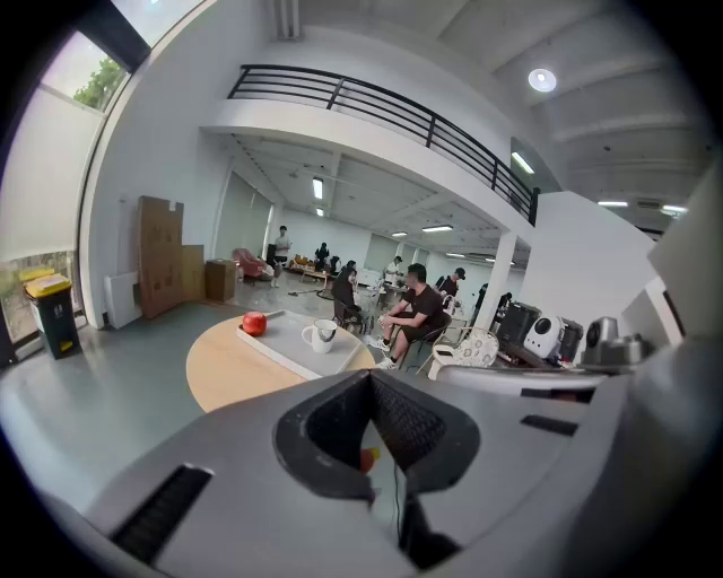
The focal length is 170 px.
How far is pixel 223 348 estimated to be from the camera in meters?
0.417

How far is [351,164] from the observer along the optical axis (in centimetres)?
261.4

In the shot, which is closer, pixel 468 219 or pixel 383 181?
pixel 383 181

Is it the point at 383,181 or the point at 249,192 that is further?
the point at 249,192

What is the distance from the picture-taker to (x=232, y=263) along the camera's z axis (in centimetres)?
271.9

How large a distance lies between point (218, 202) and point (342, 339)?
11.718 ft

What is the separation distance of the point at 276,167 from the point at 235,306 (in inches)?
122.80

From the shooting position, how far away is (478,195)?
2.323 m

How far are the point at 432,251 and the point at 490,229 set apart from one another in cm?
235.9

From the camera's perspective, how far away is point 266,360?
0.438 m

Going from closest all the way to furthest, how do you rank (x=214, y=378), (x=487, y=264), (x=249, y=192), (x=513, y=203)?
(x=214, y=378) → (x=513, y=203) → (x=249, y=192) → (x=487, y=264)

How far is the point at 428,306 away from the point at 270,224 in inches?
233.36

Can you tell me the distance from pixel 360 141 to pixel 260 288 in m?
3.785

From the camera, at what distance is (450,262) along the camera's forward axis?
6067mm

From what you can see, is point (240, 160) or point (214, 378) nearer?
point (214, 378)

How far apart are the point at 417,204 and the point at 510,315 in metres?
3.084

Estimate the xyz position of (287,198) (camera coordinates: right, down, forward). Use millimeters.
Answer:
(-2617, -3154, 5235)

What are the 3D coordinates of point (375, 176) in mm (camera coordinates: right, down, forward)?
(240, -2134, 2894)

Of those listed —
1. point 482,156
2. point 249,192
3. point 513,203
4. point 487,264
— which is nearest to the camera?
point 482,156

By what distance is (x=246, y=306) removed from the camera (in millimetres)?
2802

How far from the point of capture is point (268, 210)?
5230 mm

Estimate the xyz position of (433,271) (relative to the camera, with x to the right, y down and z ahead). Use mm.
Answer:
(2604, -641, 6041)

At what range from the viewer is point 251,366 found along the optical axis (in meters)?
0.400
